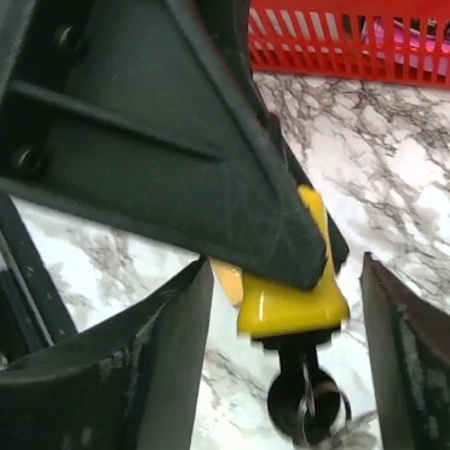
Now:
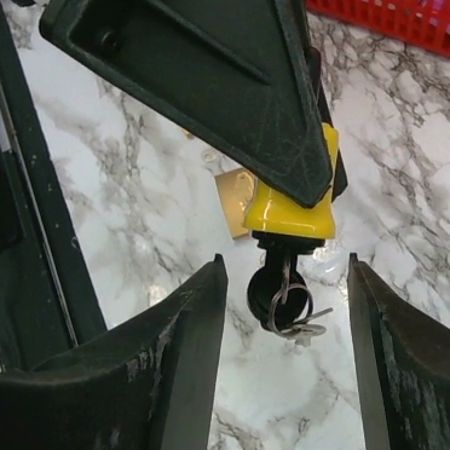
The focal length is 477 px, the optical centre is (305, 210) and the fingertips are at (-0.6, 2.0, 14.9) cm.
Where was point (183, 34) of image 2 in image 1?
[113, 131]
